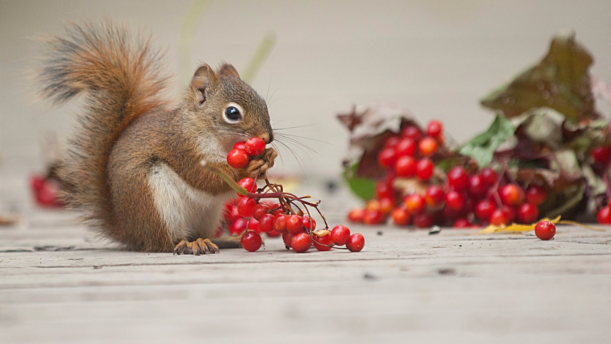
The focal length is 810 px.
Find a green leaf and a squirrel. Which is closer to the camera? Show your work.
Green leaf: pixel (550, 84), depth ≈ 53.0 cm
Squirrel: pixel (150, 139), depth ≈ 42.6 cm
Depths: 42.6 < 53.0
Closer to the camera: squirrel
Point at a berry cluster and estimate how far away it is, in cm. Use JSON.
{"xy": [449, 194], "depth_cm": 49.1}
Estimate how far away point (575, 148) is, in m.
0.50
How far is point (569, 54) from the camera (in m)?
0.52
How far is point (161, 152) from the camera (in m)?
0.42
